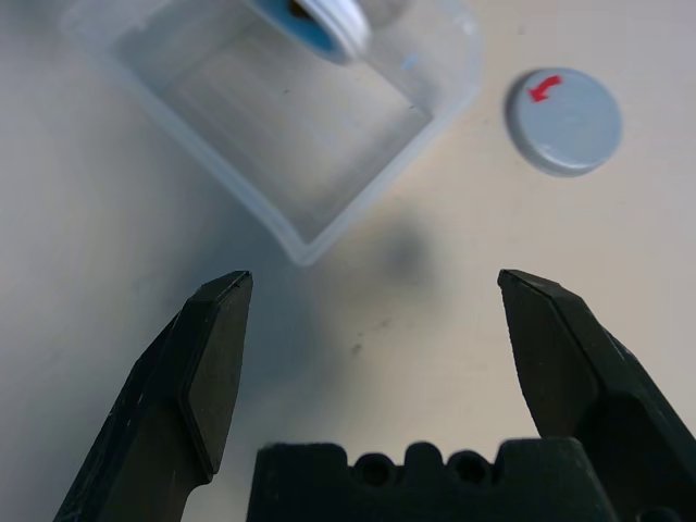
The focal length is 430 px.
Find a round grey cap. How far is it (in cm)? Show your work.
Position in the image: (564, 121)
Endpoints: (563, 67), (563, 175)
Size in pixels = 175 − 67 = 108 px
Physical size ≈ 4.9 cm
Depth = focal length × physical size ÷ size in pixels = 430 × 4.9 ÷ 108 = 19.5 cm
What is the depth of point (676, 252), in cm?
18.8
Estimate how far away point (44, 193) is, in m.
0.171
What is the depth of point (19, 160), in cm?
17.3
